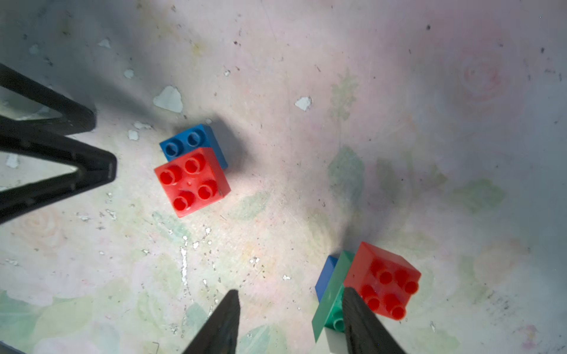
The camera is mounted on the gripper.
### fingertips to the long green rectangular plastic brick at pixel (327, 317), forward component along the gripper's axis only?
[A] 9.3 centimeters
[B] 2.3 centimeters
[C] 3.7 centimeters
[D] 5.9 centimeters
B

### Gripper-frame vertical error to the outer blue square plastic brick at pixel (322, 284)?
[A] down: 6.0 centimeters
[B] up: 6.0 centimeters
A

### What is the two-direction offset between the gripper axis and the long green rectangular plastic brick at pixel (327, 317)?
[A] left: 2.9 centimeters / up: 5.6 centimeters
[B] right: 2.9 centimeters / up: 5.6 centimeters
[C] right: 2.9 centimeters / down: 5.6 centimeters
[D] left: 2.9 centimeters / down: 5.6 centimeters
C

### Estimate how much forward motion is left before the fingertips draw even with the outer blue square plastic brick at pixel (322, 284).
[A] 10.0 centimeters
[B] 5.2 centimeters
B

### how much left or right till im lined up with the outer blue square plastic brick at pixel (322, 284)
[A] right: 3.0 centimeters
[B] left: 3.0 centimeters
A

